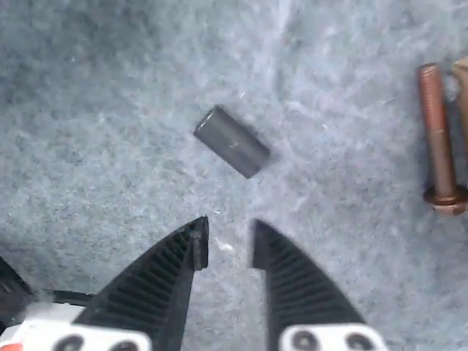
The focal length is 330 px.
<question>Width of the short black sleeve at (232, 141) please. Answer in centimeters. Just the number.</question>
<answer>2.2</answer>
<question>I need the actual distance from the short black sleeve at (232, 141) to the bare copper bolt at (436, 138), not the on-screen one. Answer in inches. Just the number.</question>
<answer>3.9</answer>
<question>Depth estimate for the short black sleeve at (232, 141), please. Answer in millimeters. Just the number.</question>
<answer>168</answer>
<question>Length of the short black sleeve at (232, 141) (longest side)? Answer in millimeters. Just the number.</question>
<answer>41</answer>
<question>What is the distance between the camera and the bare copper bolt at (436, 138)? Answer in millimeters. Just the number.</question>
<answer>160</answer>
